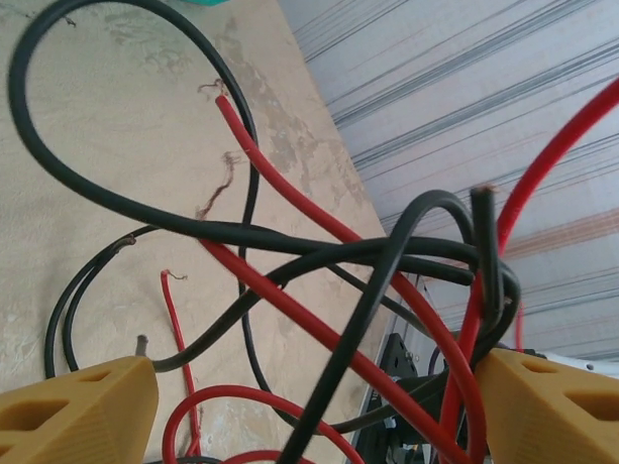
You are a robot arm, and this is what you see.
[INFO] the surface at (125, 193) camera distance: 9.0 inches
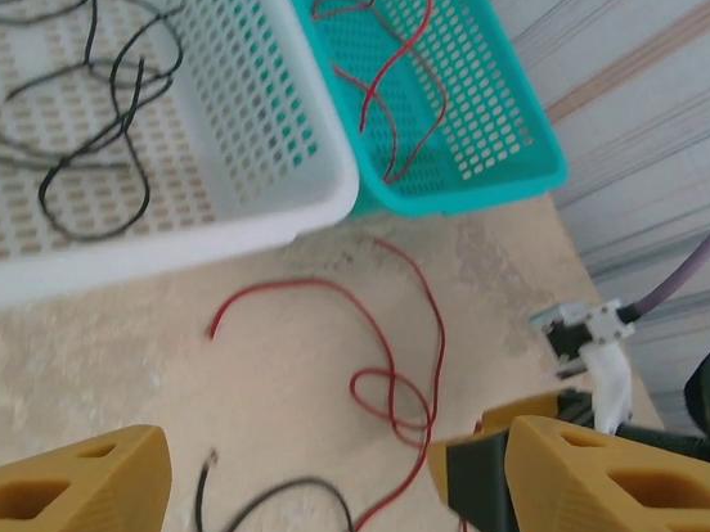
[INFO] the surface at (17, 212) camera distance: 10.7 inches
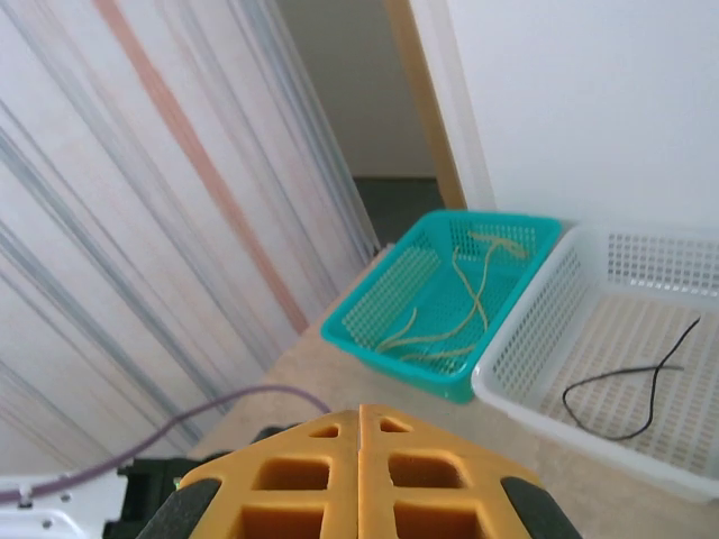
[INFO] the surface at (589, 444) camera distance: 16.2 inches
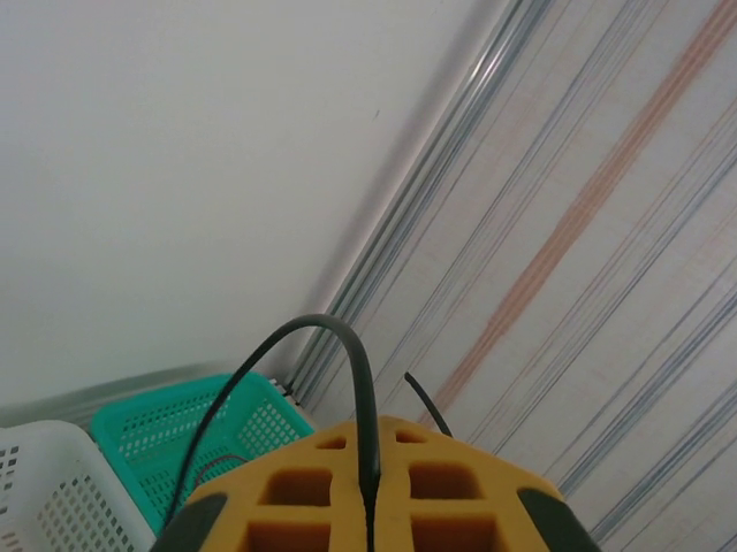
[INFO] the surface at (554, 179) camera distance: 27.1 inches
